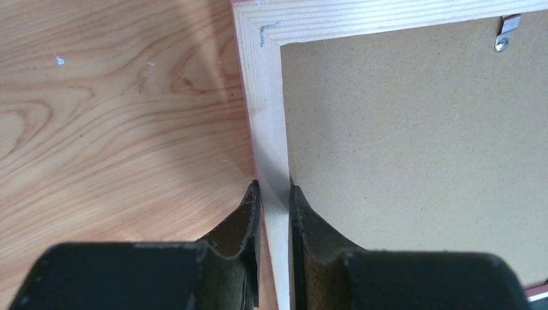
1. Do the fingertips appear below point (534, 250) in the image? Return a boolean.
False
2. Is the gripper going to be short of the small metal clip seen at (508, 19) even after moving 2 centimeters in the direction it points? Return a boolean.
True
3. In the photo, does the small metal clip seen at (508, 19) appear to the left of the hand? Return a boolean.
False
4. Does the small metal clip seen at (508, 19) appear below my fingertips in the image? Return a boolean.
False
